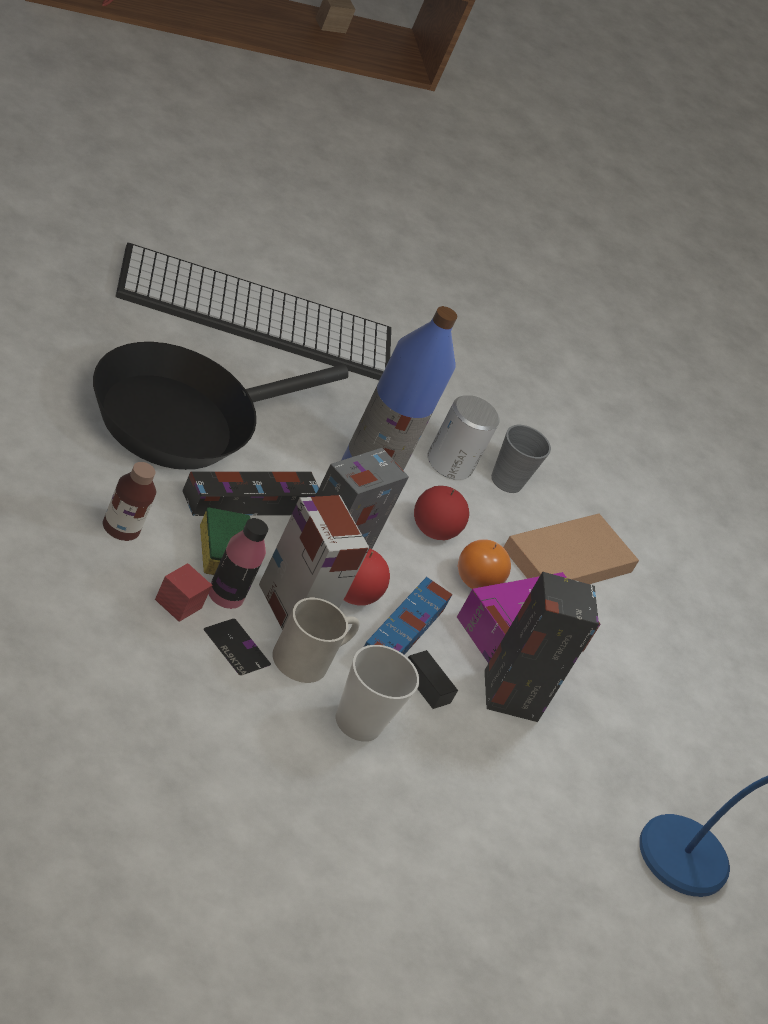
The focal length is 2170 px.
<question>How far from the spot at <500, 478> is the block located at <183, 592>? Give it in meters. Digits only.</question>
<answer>0.65</answer>
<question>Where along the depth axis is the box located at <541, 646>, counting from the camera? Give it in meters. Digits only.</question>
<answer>2.82</answer>
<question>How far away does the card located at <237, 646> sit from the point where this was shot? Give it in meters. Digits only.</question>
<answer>2.82</answer>
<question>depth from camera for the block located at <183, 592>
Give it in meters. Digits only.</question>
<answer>2.79</answer>
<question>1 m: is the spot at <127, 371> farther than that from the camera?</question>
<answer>yes</answer>
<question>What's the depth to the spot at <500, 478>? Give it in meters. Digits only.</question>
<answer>3.24</answer>
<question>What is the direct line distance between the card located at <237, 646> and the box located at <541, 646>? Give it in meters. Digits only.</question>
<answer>0.39</answer>
